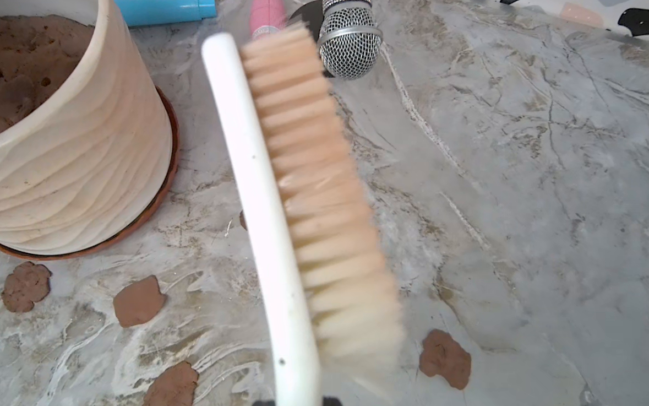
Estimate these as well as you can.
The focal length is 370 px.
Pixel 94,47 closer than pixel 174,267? yes
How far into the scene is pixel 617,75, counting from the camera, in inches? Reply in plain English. About 18.5 inches from the camera.
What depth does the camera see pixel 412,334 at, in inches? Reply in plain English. It's about 13.2 inches away.
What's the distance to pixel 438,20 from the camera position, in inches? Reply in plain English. Pixel 438,20 sits about 19.7 inches away.
